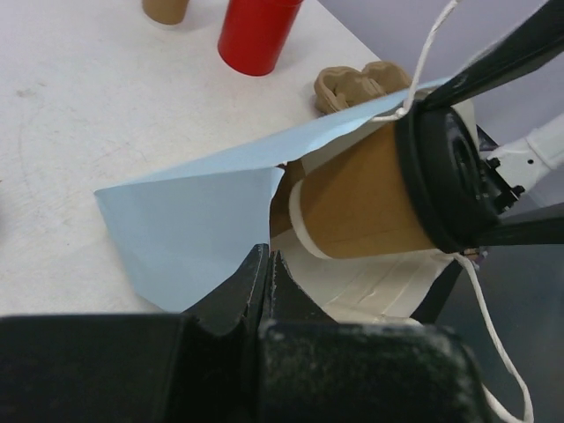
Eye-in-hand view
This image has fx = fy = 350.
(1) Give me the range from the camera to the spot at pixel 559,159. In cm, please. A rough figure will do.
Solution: 41 cm
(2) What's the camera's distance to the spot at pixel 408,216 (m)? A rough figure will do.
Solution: 0.17 m
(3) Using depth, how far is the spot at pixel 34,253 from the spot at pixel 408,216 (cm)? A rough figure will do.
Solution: 37 cm
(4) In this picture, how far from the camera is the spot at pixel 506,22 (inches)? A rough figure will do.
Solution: 25 in
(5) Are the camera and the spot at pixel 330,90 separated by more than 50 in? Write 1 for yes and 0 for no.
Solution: 0
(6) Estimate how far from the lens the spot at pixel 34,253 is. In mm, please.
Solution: 355 mm
